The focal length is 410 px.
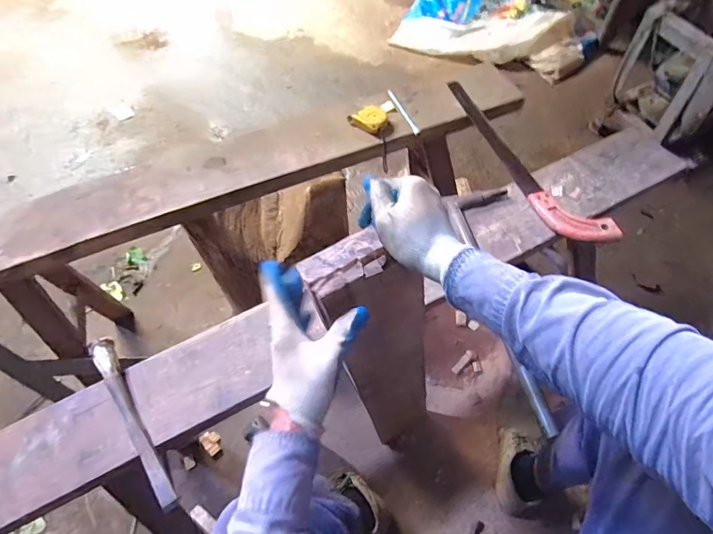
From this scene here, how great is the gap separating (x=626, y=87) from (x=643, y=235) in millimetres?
558

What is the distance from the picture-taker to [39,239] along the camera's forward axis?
0.780 metres

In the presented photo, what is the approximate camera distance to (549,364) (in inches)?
12.30

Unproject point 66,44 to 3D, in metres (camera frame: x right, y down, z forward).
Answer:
(-1.199, -0.925, 1.991)

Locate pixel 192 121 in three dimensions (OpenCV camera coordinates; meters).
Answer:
(-0.630, -0.561, 1.771)

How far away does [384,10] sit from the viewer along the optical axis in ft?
6.561

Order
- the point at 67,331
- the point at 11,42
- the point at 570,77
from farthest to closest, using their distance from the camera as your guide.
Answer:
1. the point at 11,42
2. the point at 570,77
3. the point at 67,331

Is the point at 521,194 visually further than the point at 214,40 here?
No

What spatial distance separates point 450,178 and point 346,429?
0.636 m

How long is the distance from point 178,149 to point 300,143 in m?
1.020

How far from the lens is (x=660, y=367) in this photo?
0.248m

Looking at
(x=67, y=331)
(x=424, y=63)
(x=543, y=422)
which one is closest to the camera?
(x=543, y=422)

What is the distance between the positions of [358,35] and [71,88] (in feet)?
3.955

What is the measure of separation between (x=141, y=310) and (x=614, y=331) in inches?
49.67

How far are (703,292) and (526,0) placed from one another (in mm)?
1372

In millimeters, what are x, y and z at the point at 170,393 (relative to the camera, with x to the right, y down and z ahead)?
(-255, 179, 598)

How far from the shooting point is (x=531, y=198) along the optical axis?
0.678 m

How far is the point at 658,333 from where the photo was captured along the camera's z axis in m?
0.261

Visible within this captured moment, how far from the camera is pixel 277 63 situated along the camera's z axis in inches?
76.04

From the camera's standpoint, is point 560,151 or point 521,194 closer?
point 521,194

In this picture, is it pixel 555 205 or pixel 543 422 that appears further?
pixel 555 205

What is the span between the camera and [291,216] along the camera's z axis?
97.7cm

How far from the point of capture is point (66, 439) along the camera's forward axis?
0.571 metres
